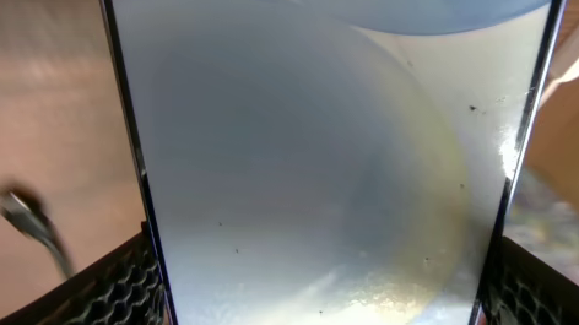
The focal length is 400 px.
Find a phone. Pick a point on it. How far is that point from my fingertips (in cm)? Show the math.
Where the fingertips would meet: at (325, 253), depth ≈ 9.5 cm
Phone: at (333, 20), depth ≈ 6.3 cm
Ahead = object depth - fingertip depth = 6.3 - 9.5 = -3.2 cm
Right of the fingertips ≈ 0.1 cm
Down from the fingertips ≈ -4.8 cm
Straight-line distance = sqrt(ahead^2 + right^2 + down^2) = sqrt((-3.2)^2 + 0.1^2 + (-4.8)^2) = 5.8 cm
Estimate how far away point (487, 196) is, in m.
0.078
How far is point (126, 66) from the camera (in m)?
0.067
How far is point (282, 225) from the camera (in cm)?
8.2
